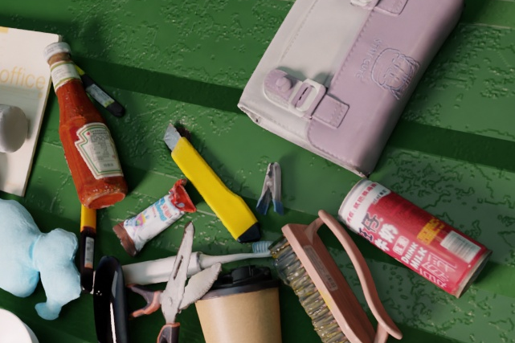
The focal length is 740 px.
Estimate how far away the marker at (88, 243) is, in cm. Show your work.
Opposite edges: (88, 208), (87, 292)
Real span parallel to the image plane ≈ 9.7 cm
Span in the image = √((88 - 87)² + (292 - 208)²) = 84 px
Distance from the camera = focal length × real span / span in the image = 740 × 9.7 / 84 = 85.5 cm
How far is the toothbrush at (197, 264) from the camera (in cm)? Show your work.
Opposite edges: (122, 273), (270, 254)
Real span parallel to the image plane ≈ 16.2 cm
Span in the image = √((270 - 122)² + (273 - 254)²) = 149 px
Distance from the camera = focal length × real span / span in the image = 740 × 16.2 / 149 = 80.5 cm
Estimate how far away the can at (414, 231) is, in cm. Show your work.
Opposite edges: (347, 193), (477, 274)
Real span parallel to the image plane ≈ 14.4 cm
Span in the image = √((477 - 347)² + (274 - 193)²) = 153 px
Distance from the camera = focal length × real span / span in the image = 740 × 14.4 / 153 = 69.6 cm
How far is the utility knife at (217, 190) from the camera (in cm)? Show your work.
Opposite edges: (166, 128), (256, 240)
Real span parallel to the image plane ≈ 15.8 cm
Span in the image = √((256 - 166)² + (240 - 128)²) = 144 px
Distance from the camera = focal length × real span / span in the image = 740 × 15.8 / 144 = 81.2 cm
